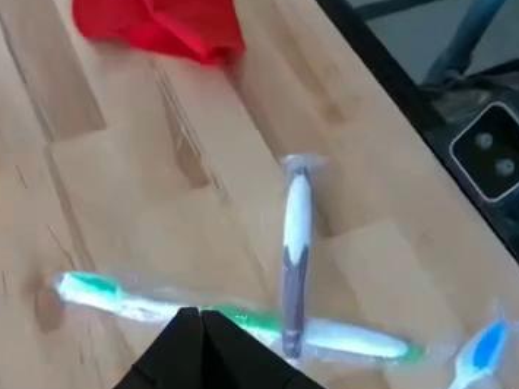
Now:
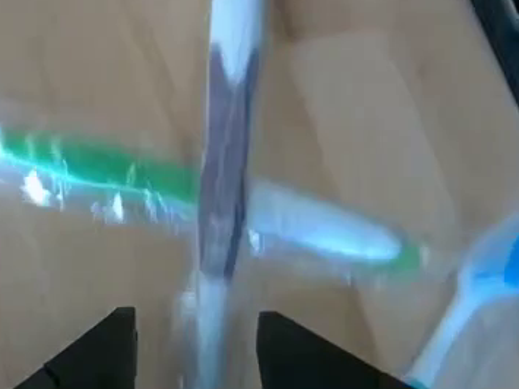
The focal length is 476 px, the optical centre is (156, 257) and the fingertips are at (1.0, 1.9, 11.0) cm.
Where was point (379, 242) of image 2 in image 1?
[397, 343]
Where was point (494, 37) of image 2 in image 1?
[480, 209]
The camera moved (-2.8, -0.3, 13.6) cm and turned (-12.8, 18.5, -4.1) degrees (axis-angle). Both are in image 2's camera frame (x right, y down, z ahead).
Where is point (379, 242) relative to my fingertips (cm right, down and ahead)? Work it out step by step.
Match in image 1: (397, 343)
Lens distortion: small
With the camera's turn undone = (397, 343) rotated by (12.8, -18.5, 4.1) degrees = (221, 242)
Disparity in x = 221 - 379 = -158 px
Pixels from centre = 221 - 156 = 65 px
Depth = (focal length * move right - pixels from centre * move ahead) / disparity = (476 * (-2.8) - 65 * 13.6) / (-158) = (-1332.8 - 884) / (-158) = -2216.8 / (-158) = 14.0 cm
Right of the camera = (x - centre x) * depth / focal length = (379 - 156) * 14.0 / 476 = 6.6 cm
Down from the camera = (y - centre y) * depth / focal length = (242 - 257) * 14.0 / 476 = -0.4 cm
Offset = (right, down, depth) - fingertips = (6.6, -0.4, 14.0) - (1.0, 1.9, 11.0) = (5.6, -2.3, 3.0) cm
Would the fingertips close on that exact spot? no
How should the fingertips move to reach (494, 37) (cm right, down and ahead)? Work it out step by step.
Match in image 1: (480, 209)
Lens distortion: small
With the camera's turn undone = (480, 209) rotated by (12.8, -18.5, 4.1) degrees = (304, 128)
Disparity in x = 304 - 494 = -190 px
Pixels from centre = 304 - 156 = 148 px
Depth = (focal length * move right - pixels from centre * move ahead) / disparity = (476 * (-2.8) - 148 * 13.6) / (-190) = (-1332.8 - 2012.8) / (-190) = -3345.6 / (-190) = 17.6 cm
Right of the camera ~ 12.7 cm
Down from the camera ~ -8.3 cm
Offset = (right, down, depth) - fingertips = (12.7, -8.3, 17.6) - (1.0, 1.9, 11.0) = (11.7, -10.2, 6.6) cm
Would the fingertips close on that exact spot? no
